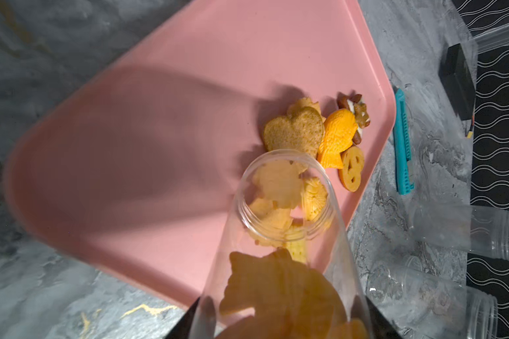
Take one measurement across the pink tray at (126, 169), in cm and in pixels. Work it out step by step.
Real span ≈ 33.0 cm
Edge pixels: (32, 233), (379, 57)
Apparent span = sqrt((379 - 32)^2 + (233 - 57)^2) = 389 px
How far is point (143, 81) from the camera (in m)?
0.129
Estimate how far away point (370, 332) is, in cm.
6.8
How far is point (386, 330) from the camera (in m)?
0.073
